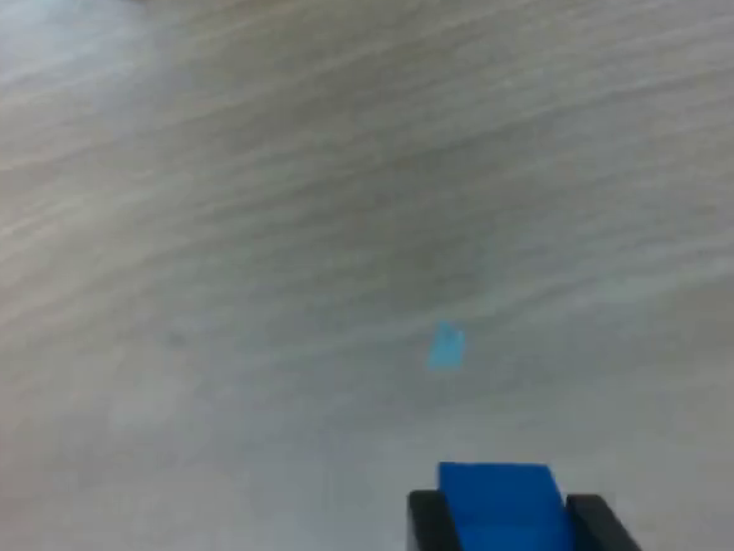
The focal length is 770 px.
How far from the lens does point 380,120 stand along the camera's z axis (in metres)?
0.220

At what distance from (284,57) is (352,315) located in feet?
0.266

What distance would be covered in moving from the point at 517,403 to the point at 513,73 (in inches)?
4.18

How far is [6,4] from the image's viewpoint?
209mm

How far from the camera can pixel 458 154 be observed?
22.3 centimetres

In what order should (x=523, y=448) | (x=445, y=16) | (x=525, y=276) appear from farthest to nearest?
(x=523, y=448)
(x=525, y=276)
(x=445, y=16)

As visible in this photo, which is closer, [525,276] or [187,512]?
[525,276]

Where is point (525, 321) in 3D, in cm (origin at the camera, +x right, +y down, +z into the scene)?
(5.0, 1.4, 24.3)

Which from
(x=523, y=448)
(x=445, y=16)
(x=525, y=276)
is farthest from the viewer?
(x=523, y=448)

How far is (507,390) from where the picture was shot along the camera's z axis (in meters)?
0.253

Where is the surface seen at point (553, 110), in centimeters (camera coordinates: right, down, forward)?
(5.2, -4.7, 21.8)

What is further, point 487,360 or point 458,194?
point 487,360

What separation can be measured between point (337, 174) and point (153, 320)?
0.076 m

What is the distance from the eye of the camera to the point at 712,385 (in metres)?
0.251

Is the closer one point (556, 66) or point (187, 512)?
point (556, 66)

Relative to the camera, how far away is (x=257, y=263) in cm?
23.7

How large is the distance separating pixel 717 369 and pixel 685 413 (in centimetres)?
1.8

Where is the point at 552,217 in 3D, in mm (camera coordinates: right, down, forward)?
(55, -17, 230)

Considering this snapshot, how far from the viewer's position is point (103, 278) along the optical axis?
23.9cm

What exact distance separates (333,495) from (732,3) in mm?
194

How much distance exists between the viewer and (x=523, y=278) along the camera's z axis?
0.238 metres

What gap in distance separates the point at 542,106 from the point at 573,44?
18mm

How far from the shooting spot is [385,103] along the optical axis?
21.8 centimetres
